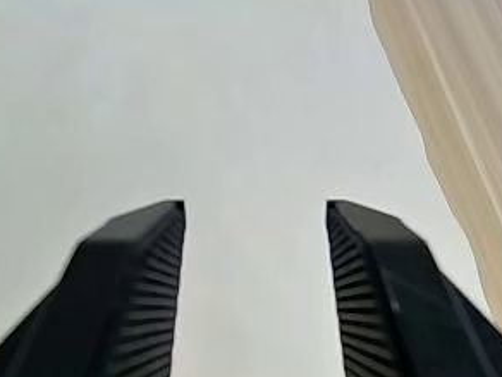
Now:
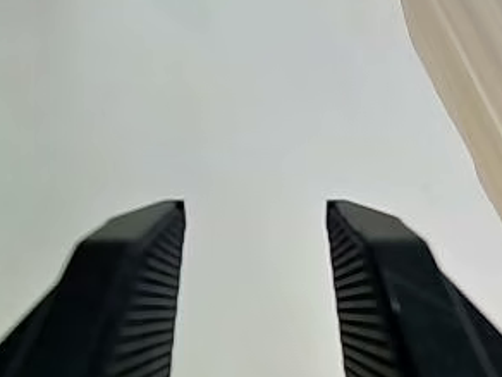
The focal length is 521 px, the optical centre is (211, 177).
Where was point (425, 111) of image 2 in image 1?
[382, 93]
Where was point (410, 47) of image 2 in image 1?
[373, 31]
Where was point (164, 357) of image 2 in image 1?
on the gripper
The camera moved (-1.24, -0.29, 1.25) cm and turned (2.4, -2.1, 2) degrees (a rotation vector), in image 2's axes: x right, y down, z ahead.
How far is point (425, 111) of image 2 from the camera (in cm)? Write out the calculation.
Match in image 1: (382, 93)
Lens distortion: small
With the camera's turn undone = (382, 93) rotated by (-2.4, 2.1, -2) degrees = (400, 108)
Parallax in x = 400 − 425 = -25 px
Pixels from centre = 400 − 211 = 189 px
Depth = (focal length × move right − pixels from centre × move ahead) ÷ parallax = (521 × (-1.24) − 189 × 1.25) ÷ (-25) = (-646.04 − 236.25) ÷ (-25) = -882.29 ÷ (-25) = 35.3 cm
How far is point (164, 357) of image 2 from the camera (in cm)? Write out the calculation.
Match in image 1: it moves with the camera, so can't triangulate
Depth ≈ 7.7 cm
